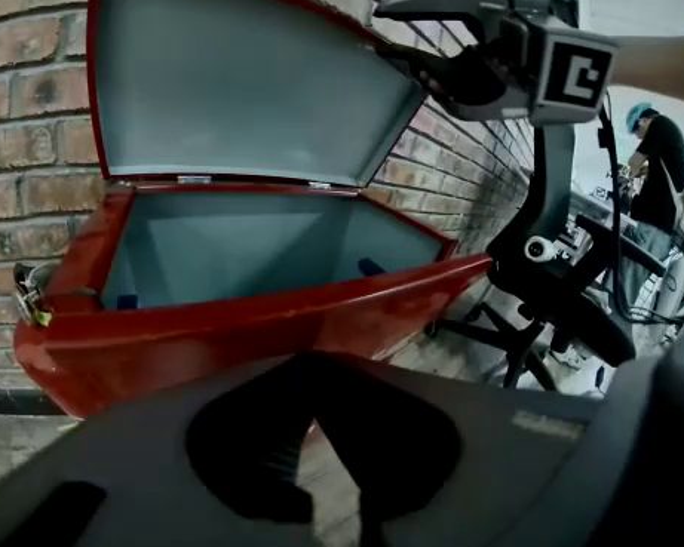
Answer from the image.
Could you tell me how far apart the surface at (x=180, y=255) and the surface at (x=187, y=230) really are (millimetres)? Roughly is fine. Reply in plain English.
37 mm or so.

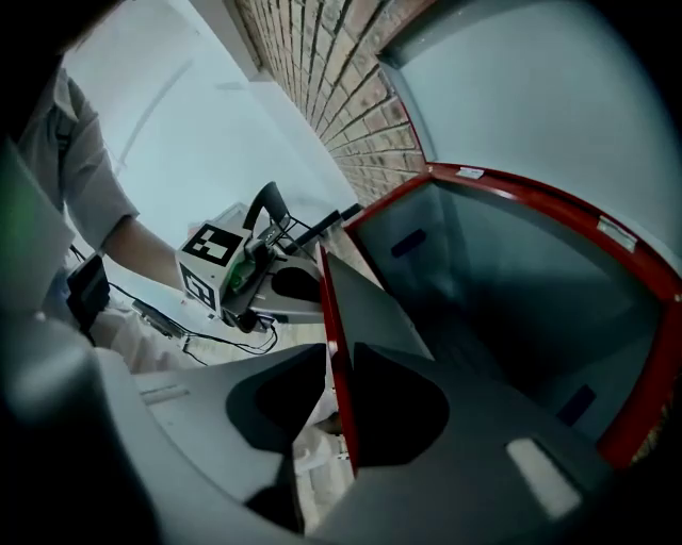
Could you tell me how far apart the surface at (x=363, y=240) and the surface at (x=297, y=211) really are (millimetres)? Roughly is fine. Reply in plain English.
1355 mm or so.

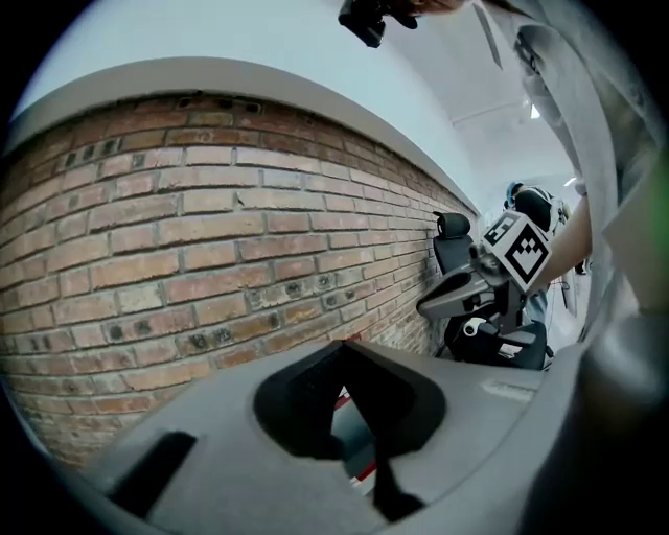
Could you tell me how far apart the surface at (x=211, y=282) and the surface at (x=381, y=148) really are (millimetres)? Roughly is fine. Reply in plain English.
828 mm or so.

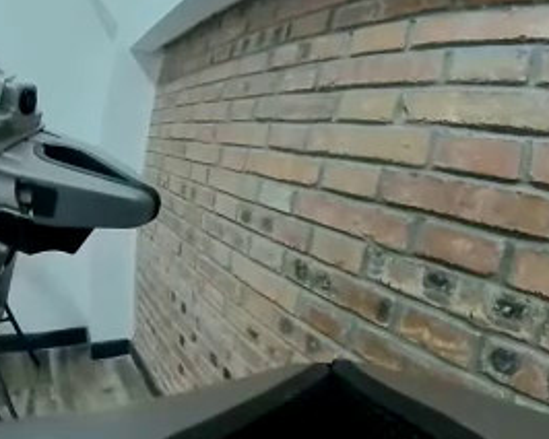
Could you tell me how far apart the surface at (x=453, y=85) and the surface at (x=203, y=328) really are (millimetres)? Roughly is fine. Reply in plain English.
834 mm or so.

